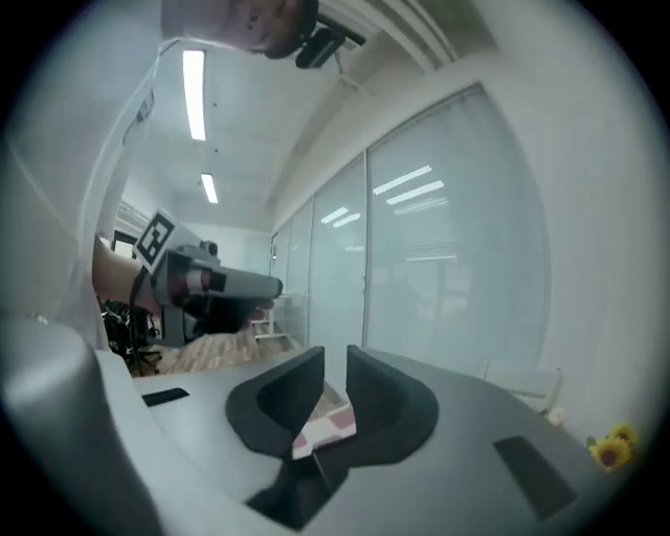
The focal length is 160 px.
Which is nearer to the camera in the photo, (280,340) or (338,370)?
(338,370)

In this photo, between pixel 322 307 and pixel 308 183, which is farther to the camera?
pixel 308 183

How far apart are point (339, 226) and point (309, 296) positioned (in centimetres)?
99.9

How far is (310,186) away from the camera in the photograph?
2.10m

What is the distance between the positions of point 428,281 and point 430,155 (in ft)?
2.53

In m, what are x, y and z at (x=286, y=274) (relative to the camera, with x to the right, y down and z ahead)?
(-0.922, 0.129, 2.835)

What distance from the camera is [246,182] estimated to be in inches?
108.80

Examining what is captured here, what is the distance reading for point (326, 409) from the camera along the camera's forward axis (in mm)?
1142

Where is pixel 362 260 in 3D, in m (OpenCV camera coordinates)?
(0.211, -0.062, 1.254)

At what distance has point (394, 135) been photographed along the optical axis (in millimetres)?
980

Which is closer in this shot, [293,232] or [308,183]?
[308,183]

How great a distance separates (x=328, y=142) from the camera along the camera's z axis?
1762mm

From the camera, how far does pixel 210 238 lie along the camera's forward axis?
3.10 meters

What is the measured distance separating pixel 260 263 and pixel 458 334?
406.6 cm

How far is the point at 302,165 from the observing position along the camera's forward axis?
247.8 centimetres

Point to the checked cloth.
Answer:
(330, 425)

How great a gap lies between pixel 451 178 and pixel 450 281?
559 millimetres

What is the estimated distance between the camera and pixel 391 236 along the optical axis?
1040mm
